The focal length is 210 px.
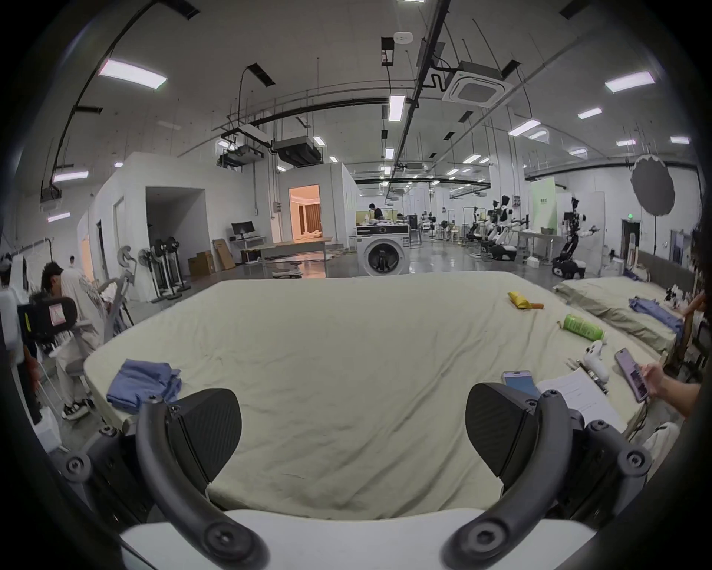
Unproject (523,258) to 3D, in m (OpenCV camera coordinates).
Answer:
(4.220, -0.685, 4.197)

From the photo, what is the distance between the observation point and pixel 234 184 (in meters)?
5.512

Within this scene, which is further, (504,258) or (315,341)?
(504,258)

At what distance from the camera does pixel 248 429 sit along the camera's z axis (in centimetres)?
29.3

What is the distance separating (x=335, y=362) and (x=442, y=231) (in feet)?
25.967

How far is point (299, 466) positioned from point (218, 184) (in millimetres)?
6892

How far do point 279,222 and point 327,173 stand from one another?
95.55 inches

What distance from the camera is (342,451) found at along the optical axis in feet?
0.869

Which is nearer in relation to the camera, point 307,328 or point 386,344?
point 386,344

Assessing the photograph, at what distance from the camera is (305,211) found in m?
7.411

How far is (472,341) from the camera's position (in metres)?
0.505

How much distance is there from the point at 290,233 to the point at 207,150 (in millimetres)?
4180

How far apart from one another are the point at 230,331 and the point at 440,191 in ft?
27.446

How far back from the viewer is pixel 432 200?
7359mm

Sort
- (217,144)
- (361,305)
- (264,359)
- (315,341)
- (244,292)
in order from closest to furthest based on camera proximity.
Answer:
(264,359)
(315,341)
(361,305)
(244,292)
(217,144)

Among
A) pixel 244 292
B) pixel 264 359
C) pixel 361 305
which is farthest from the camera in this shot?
pixel 244 292

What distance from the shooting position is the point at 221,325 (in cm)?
68.8

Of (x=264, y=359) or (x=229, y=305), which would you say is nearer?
(x=264, y=359)

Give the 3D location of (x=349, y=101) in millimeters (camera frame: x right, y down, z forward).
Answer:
(-159, -4094, 3518)

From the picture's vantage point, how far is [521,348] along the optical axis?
1.419 feet

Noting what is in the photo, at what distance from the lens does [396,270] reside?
2.404 metres

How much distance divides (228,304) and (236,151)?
634.2 centimetres

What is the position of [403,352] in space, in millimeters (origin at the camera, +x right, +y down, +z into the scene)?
(119, 170, 508)
